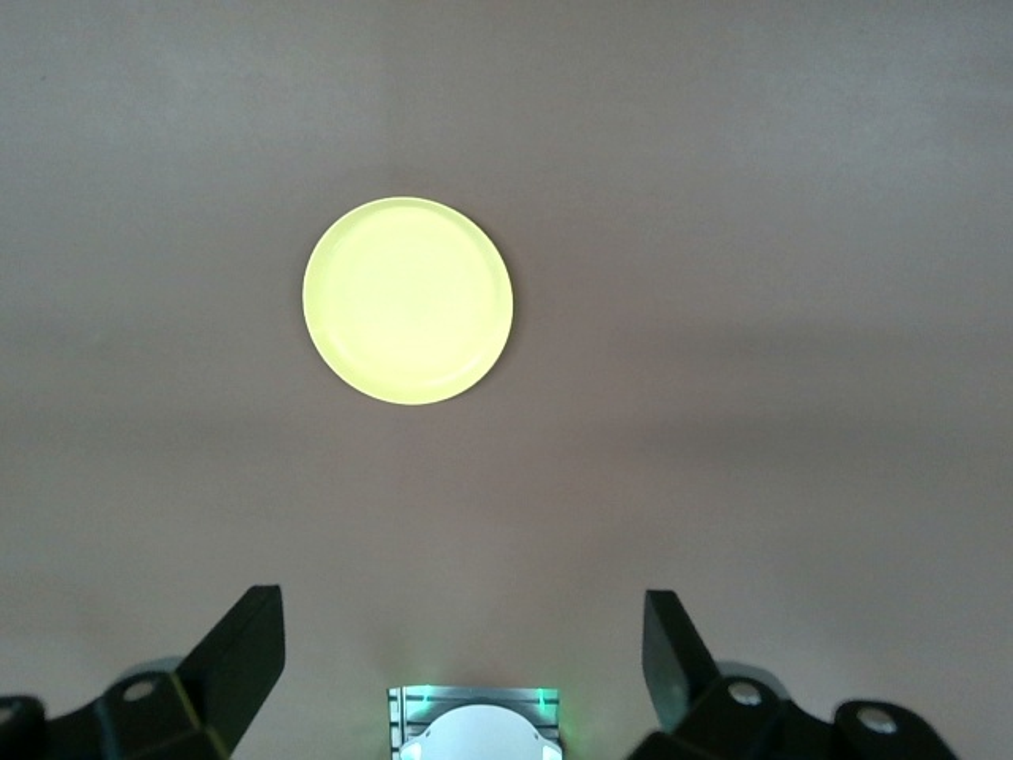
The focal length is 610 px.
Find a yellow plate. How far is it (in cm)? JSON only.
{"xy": [405, 285], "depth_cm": 54.7}
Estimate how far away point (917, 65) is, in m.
0.498
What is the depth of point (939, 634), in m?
0.663
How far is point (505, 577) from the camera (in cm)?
64.0
